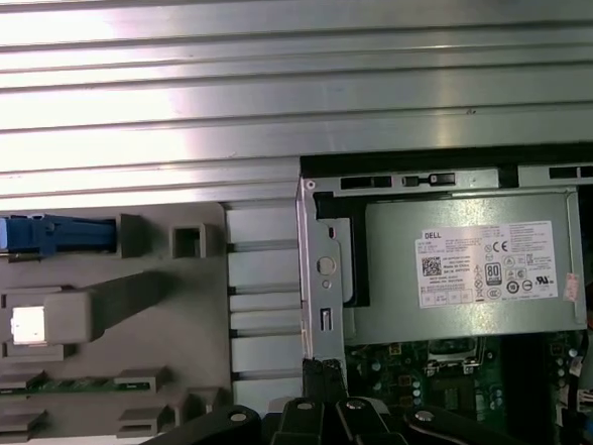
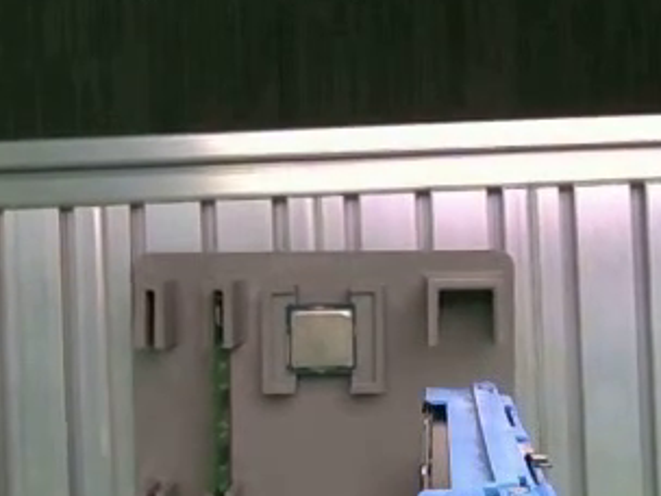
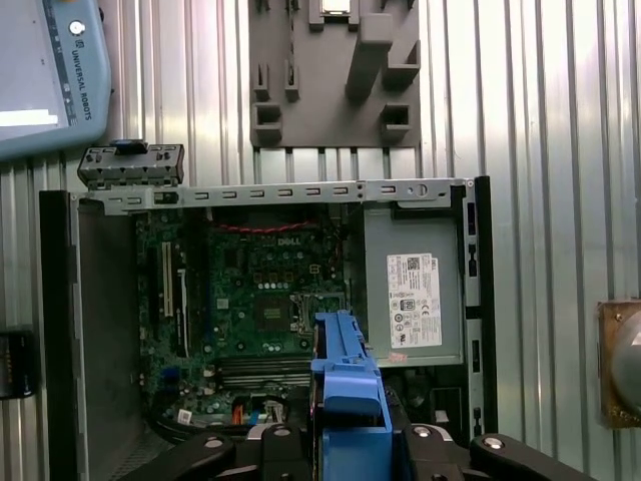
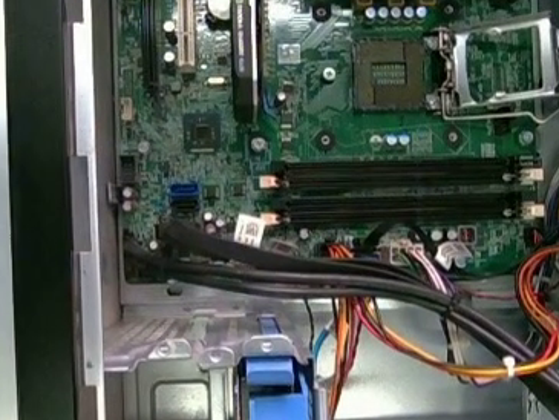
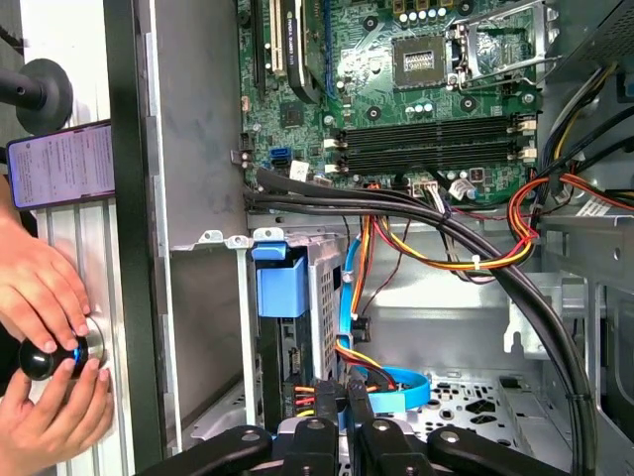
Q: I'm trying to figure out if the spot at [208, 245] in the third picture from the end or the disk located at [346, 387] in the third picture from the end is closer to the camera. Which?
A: the disk located at [346, 387] in the third picture from the end
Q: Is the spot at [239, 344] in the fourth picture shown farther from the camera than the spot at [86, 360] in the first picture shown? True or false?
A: false
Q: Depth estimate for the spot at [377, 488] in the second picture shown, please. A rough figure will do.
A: 0.47 meters
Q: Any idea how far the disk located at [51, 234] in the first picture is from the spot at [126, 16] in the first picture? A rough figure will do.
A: 0.24 meters
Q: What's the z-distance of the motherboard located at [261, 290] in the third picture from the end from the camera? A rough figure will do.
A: 0.47 meters
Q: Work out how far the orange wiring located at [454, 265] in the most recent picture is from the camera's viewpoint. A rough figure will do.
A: 0.24 meters
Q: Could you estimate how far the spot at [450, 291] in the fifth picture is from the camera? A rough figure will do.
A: 0.34 meters
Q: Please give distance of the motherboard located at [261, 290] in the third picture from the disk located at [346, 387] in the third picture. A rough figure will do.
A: 0.35 meters
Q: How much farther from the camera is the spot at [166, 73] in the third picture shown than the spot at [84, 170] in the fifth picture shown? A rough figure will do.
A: 0.07 meters
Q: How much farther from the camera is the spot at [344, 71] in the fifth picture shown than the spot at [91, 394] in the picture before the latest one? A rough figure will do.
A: 0.14 meters
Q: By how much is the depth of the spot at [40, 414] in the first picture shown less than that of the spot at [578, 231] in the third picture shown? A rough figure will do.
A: 0.14 meters
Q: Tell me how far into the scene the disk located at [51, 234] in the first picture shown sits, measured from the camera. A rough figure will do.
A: 0.25 meters
